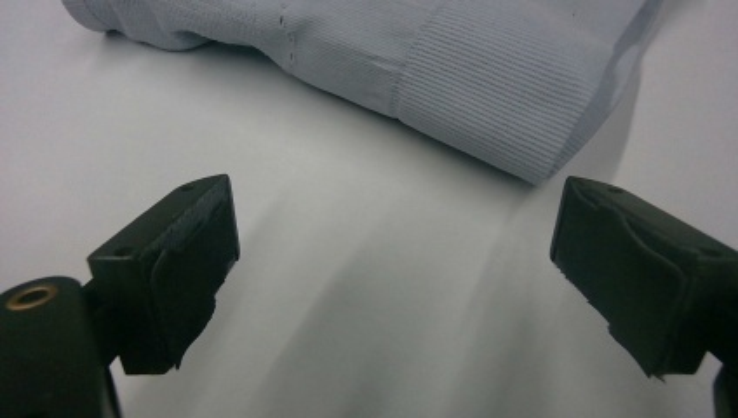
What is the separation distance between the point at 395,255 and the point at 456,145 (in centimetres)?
4.3

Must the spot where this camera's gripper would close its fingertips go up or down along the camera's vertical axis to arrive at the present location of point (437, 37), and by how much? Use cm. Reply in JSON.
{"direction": "up", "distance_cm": 5.9}

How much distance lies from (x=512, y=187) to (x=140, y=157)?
15.7cm

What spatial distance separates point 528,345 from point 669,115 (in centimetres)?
10.6

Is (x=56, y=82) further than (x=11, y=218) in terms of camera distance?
Yes

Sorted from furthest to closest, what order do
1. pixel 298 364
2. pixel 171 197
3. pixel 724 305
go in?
pixel 298 364, pixel 171 197, pixel 724 305

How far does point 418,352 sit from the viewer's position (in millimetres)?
107

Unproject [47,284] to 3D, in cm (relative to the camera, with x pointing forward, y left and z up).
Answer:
(6.3, 5.4, -1.3)

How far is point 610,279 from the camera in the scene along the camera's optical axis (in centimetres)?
7.8

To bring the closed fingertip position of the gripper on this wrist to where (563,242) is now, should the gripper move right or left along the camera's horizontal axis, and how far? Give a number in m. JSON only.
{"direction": "right", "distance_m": 0.038}

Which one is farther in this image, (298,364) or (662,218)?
(298,364)

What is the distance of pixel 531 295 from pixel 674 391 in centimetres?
3.9

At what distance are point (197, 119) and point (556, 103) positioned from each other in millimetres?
150

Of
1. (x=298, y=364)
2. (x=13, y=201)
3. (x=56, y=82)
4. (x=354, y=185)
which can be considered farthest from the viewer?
(x=56, y=82)

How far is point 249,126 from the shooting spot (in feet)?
0.551

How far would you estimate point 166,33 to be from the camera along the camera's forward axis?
190mm

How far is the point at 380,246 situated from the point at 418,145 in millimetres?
46

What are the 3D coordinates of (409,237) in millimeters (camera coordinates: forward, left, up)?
(128, -14, -10)

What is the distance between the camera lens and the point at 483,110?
0.121 metres

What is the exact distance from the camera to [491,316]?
11.0 centimetres

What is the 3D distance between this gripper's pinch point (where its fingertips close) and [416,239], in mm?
18

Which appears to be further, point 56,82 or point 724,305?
point 56,82

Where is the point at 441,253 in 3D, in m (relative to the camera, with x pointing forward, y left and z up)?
(0.123, -0.023, -0.014)

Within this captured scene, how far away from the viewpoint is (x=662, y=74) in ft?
0.499

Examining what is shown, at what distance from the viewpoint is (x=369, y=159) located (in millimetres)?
148

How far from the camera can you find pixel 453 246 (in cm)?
12.4

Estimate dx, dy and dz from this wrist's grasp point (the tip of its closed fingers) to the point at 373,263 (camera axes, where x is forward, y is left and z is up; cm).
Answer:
(1.3, 0.8, -1.6)
